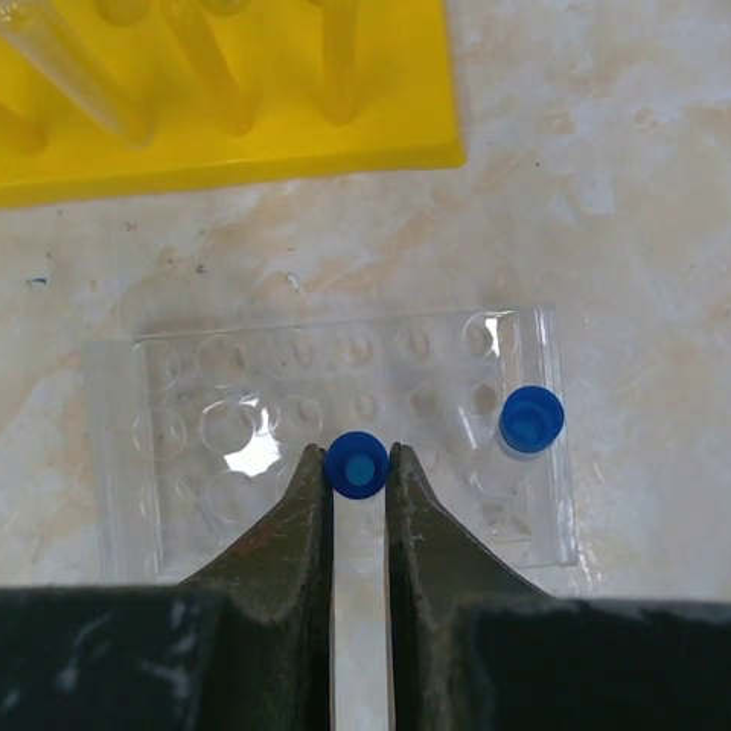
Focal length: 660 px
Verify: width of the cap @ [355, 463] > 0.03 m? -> No
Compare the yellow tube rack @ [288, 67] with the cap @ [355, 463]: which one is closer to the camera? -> The cap
